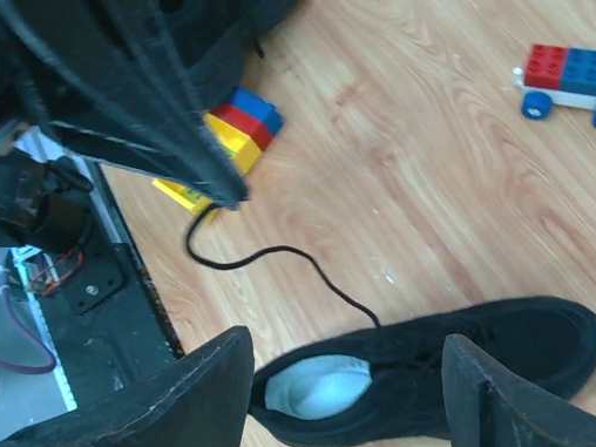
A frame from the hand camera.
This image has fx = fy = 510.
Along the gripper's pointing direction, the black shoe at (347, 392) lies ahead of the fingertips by 9.4 centimetres.
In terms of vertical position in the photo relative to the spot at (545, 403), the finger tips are further up.
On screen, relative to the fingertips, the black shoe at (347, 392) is lower.
